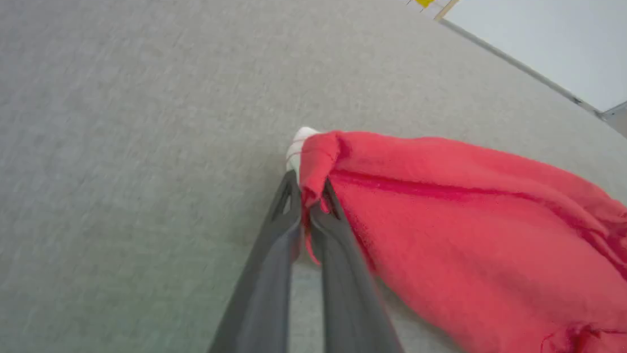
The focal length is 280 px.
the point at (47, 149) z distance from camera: 10.9 cm
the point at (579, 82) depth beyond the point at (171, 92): 92.6 cm
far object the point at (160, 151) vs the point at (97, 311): the point at (160, 151)
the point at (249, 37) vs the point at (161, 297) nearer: the point at (161, 297)
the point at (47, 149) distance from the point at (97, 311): 7.0 cm
